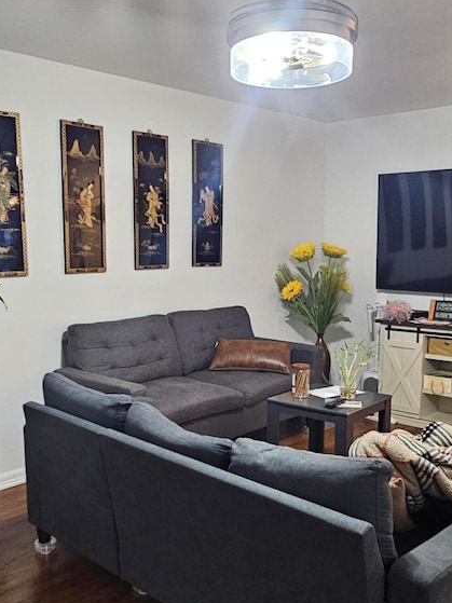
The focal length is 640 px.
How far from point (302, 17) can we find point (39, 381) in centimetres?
269

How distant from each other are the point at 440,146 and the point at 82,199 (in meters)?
2.94

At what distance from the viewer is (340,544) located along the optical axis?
165 cm

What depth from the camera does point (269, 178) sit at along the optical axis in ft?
18.1

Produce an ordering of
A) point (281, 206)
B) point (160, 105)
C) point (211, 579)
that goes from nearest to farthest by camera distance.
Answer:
point (211, 579), point (160, 105), point (281, 206)

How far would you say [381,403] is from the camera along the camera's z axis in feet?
12.4

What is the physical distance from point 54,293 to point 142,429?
1.89m

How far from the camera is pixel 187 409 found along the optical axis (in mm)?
3744

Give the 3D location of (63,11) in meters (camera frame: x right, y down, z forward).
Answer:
(-0.76, -1.35, 3.07)

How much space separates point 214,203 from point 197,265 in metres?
0.51

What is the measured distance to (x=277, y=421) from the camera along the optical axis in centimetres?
373

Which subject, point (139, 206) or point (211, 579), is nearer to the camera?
point (211, 579)

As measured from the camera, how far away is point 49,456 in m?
2.77

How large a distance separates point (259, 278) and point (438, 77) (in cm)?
211

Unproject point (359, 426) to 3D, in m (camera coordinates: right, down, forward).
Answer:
(1.08, 1.01, 5.11)

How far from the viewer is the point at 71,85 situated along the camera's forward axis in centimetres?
406

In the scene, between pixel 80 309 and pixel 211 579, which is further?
pixel 80 309

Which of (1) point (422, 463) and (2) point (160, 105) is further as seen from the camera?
(2) point (160, 105)

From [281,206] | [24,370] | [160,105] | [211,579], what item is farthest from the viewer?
[281,206]

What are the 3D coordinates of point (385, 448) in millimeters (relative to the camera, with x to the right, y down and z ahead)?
(541, 498, 2141)

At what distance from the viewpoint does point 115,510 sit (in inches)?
96.1

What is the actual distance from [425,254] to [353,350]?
3.67ft

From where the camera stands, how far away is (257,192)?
5431mm
